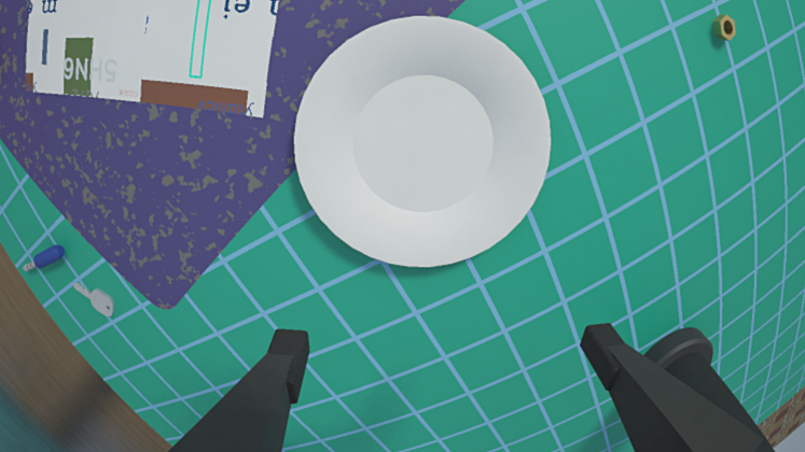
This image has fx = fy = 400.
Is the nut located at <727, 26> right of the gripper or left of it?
Right, as far as I can tell.
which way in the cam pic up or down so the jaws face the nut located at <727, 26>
Nudge it up.
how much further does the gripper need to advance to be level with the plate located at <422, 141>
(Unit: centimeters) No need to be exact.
12cm in the pointing direction.
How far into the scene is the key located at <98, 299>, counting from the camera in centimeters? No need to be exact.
28cm, roughly.
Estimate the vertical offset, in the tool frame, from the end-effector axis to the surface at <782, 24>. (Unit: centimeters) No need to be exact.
You need 16cm up.
